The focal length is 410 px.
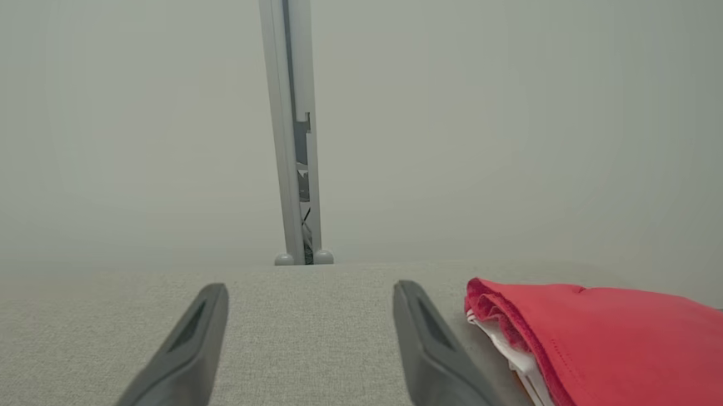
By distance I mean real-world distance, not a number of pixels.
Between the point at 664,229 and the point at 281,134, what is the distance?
0.727m

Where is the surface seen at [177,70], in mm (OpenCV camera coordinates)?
(-306, -220, 675)

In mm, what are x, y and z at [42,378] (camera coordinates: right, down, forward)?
(-258, 141, 284)

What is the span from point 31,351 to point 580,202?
0.853 metres

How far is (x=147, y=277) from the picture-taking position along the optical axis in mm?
465

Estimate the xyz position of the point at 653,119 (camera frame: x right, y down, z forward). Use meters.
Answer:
(0.478, -0.135, 0.763)

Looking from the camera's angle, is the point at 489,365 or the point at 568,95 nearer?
the point at 489,365

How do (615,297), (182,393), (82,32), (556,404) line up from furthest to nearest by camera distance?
(82,32)
(615,297)
(556,404)
(182,393)

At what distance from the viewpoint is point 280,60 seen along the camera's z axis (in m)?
0.694

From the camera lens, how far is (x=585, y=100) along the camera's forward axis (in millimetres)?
747

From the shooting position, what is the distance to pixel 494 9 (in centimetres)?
69.4

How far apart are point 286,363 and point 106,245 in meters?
0.621

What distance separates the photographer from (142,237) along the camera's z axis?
0.748 m

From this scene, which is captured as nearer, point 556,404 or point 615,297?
point 556,404

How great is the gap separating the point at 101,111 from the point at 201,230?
266 mm

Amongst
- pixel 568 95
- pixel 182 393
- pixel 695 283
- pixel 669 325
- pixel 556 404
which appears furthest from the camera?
pixel 695 283

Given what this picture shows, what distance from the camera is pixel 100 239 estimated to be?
739mm

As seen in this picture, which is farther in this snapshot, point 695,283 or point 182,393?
point 695,283

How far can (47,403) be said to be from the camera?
0.261 meters

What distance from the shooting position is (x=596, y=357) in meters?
0.259

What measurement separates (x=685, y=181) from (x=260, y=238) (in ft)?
2.535

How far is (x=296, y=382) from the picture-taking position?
29.3 centimetres

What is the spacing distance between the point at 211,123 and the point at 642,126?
2.387ft
